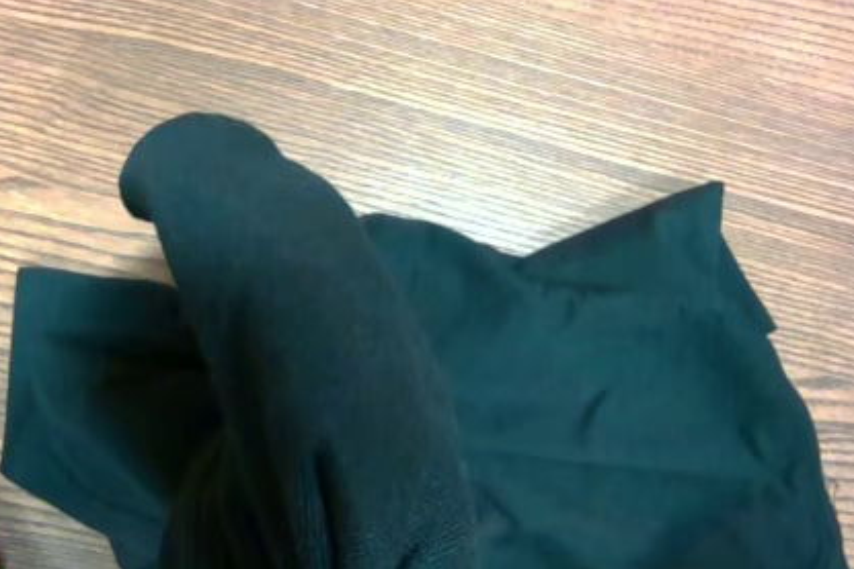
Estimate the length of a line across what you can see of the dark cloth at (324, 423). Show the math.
Real size ≈ 40.8 cm
Edge pixels: (10, 396), (820, 467)
Apparent size = √((820 - 10)² + (467 - 396)²) = 813 px
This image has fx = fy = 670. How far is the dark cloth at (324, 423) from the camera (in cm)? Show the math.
Distance from the camera = focal length × real size / apparent size = 670 × 40.8 / 813 = 33.6 cm
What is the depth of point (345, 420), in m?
0.106
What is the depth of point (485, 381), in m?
0.325
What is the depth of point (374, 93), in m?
0.353
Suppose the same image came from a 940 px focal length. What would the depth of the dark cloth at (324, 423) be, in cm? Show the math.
Distance from the camera = focal length × real size / apparent size = 940 × 40.8 / 813 = 47.2 cm
